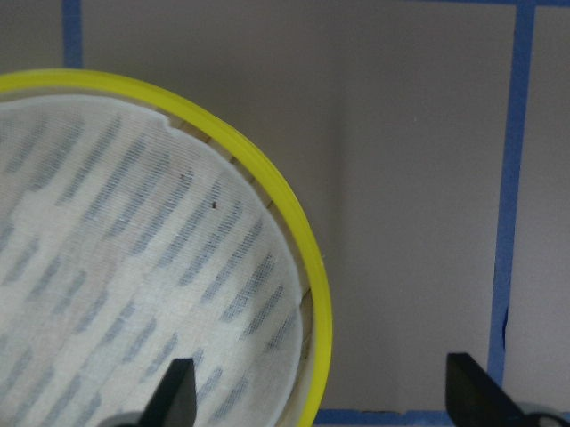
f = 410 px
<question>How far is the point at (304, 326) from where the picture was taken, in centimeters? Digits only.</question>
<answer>20.4</answer>
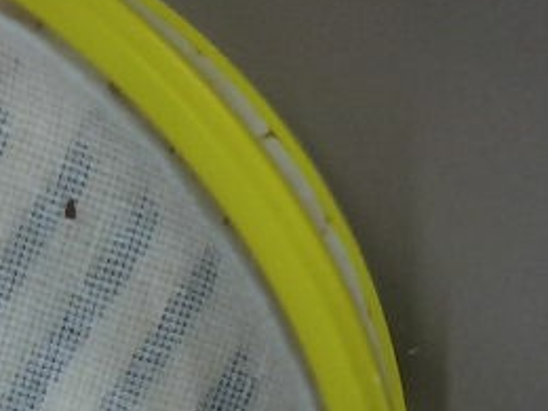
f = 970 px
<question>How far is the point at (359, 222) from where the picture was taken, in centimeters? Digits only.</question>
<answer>17.8</answer>
